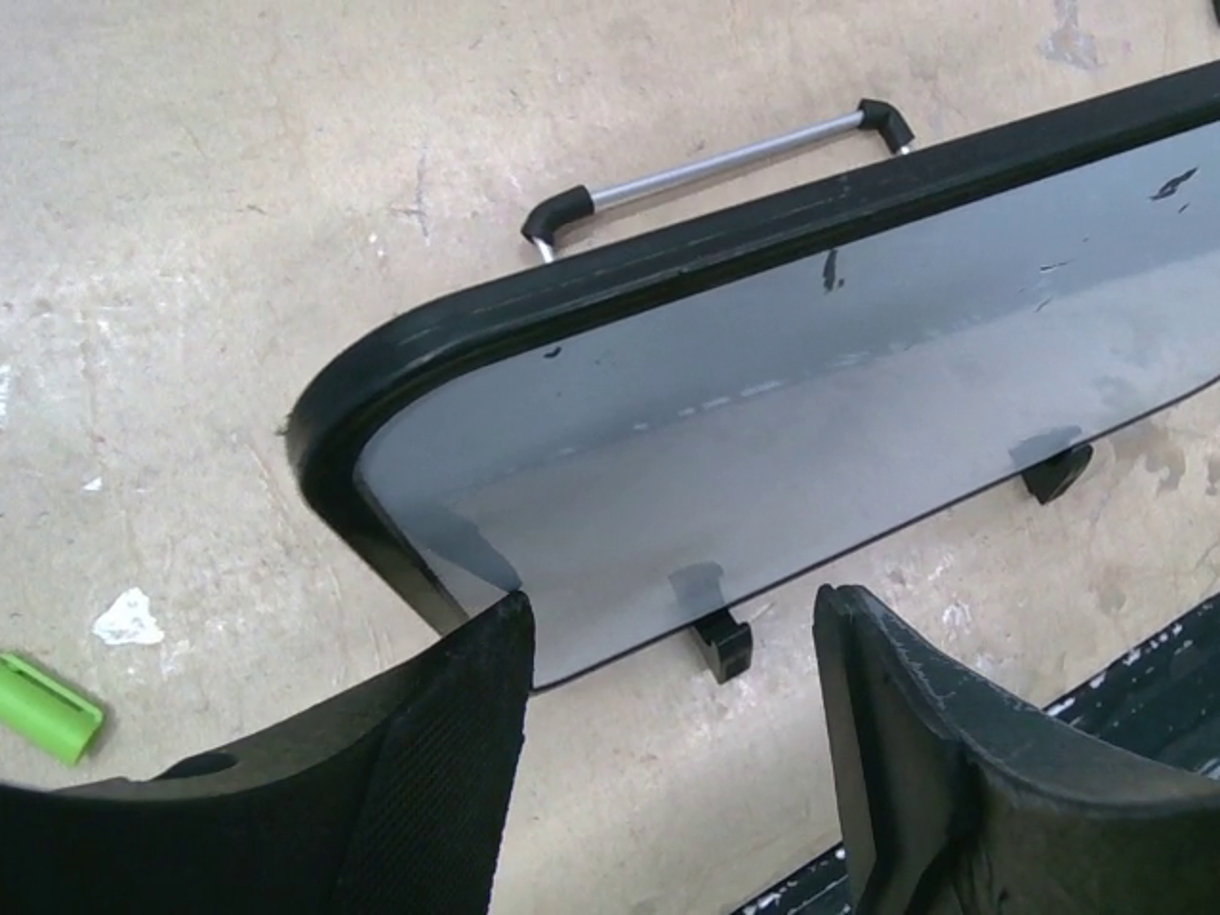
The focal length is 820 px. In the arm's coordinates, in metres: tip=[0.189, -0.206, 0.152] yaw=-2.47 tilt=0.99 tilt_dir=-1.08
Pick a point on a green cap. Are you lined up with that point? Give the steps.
Green cap: at (27, 700)
Spot straight below the gripper: (598, 581)
Error right in the picture ~ -0.159 m
Error up in the picture ~ -0.033 m
Picture right, in the arm's axes = (cos(yaw), sin(yaw)) = (cos(-2.47), sin(-2.47)) = (-0.783, -0.622)
Picture up, in the arm's axes = (-sin(yaw), cos(yaw)) = (0.622, -0.783)
Move = error right * picture right + error up * picture up = -0.159 * (-0.783, -0.622) + (-0.033) * (0.622, -0.783) = (0.104, 0.125) m
Target = tip + move = (0.189, -0.206) + (0.104, 0.125) = (0.293, -0.081) m
Distance to move = sqrt(0.104**2 + 0.125**2) = 0.163 m
Lined up (within 0.02 m)? 0.163 >= 0.02, so no
